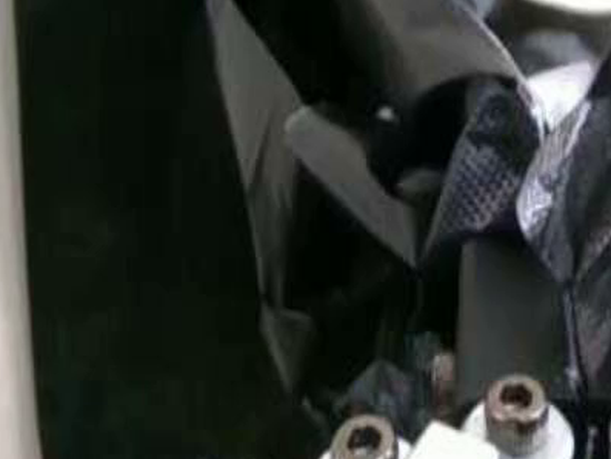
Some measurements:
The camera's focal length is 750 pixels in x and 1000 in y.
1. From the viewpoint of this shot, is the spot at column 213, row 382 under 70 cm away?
yes
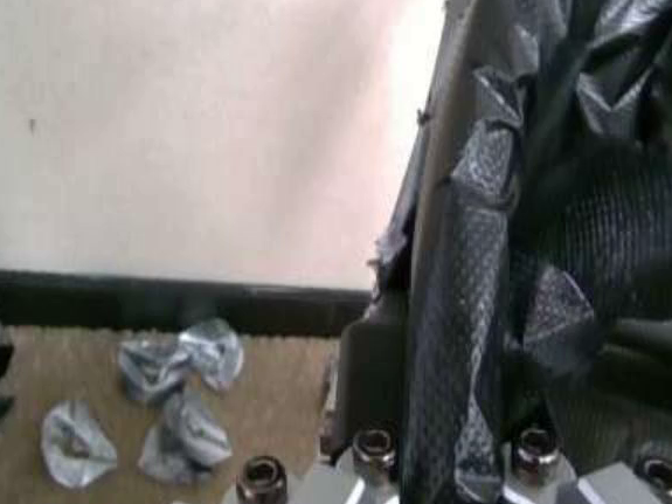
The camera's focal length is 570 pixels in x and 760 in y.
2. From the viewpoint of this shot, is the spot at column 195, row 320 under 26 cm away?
no
